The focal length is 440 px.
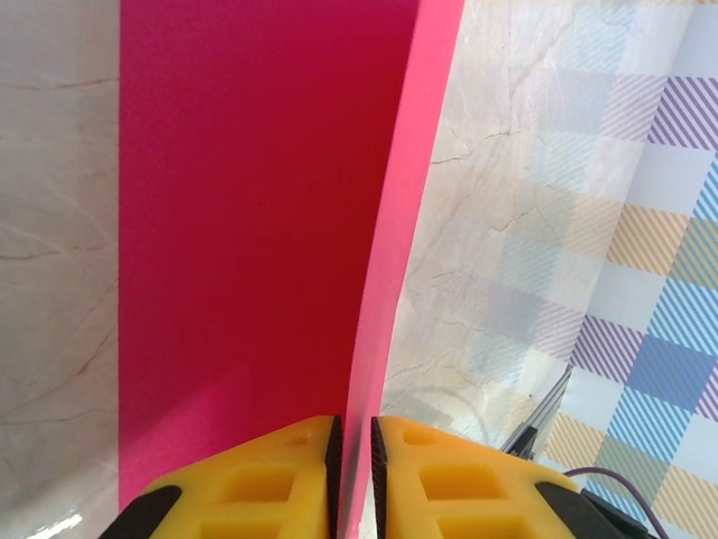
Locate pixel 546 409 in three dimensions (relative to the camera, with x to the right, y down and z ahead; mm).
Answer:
(272, 193, 612)

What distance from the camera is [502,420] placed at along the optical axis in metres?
0.39

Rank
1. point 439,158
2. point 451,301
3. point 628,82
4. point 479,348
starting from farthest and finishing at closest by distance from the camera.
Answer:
point 628,82 → point 479,348 → point 451,301 → point 439,158

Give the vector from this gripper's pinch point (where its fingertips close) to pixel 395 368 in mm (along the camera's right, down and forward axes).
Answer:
(17, 5, 88)

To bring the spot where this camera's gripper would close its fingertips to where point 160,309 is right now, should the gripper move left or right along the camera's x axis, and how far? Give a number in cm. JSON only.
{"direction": "left", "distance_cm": 3.7}

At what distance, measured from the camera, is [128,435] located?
0.293ft

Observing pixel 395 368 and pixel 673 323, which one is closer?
pixel 395 368

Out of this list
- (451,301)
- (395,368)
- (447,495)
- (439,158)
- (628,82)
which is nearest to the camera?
(447,495)

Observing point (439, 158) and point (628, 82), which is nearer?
point (439, 158)

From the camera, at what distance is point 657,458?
2.131 ft

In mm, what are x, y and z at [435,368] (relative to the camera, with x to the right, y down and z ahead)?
(41, 48, 218)

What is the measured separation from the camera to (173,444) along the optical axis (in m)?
0.09

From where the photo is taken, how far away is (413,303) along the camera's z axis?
0.17 m

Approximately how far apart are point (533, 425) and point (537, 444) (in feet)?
0.37

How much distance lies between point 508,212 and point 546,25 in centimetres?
8.6

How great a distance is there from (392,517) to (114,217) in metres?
0.06

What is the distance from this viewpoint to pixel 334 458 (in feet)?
0.25

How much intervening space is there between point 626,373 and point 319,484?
0.74 meters

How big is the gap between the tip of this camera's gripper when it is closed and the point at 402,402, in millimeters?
109

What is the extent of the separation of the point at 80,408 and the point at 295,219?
53 millimetres

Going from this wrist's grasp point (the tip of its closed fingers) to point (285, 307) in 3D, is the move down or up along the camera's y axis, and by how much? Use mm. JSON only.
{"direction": "up", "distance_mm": 28}

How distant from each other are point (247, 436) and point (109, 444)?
0.088ft

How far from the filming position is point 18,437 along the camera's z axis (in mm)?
73

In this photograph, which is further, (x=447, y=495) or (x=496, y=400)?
(x=496, y=400)

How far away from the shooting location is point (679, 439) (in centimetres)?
63.0

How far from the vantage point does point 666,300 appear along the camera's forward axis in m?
0.62

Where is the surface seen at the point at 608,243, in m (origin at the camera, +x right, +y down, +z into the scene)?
(0.334, -0.036, 0.571)
